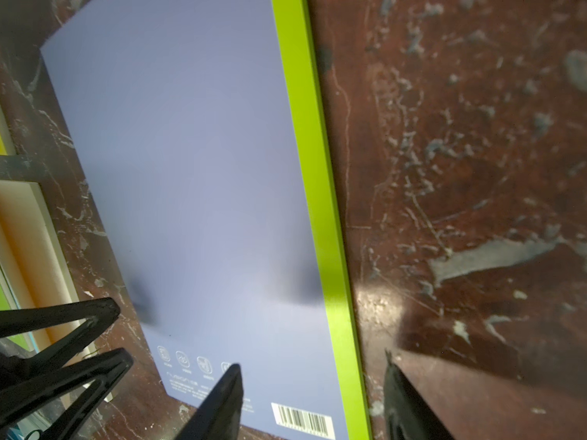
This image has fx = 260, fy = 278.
> how to center the jaws on the green spine strip at <320, 202>? left or right, up or down, how much
0.003 m right; 0.052 m up
> How far must the jaws travel forward to reach the level of the green spine strip at <320, 202>?
approximately 0.031 m
